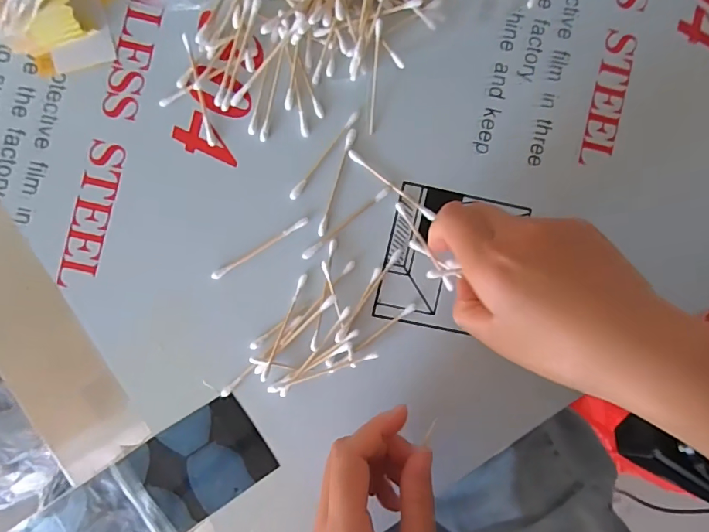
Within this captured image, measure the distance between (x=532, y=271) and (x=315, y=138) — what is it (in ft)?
0.558

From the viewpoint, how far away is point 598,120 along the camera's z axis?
0.300 metres

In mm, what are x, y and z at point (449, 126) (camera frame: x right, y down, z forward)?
(65, -94, 301)

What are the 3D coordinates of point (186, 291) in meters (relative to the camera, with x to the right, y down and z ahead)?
(-0.110, 0.017, 0.308)

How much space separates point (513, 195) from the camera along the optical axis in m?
0.297

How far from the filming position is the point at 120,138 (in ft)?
1.006

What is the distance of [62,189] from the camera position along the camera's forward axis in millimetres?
306

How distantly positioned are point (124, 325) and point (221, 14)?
210mm

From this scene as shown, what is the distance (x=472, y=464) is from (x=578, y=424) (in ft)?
0.353

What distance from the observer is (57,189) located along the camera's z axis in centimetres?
30.6

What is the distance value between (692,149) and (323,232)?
27.3 centimetres

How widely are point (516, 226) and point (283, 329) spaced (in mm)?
161

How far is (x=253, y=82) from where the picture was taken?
11.75 inches

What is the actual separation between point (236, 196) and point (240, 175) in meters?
0.014

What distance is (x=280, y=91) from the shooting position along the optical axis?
0.298 metres

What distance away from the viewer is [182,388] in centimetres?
30.7

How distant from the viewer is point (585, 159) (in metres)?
0.299

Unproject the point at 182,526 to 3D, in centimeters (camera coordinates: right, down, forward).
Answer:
(-11.0, 16.8, 30.2)
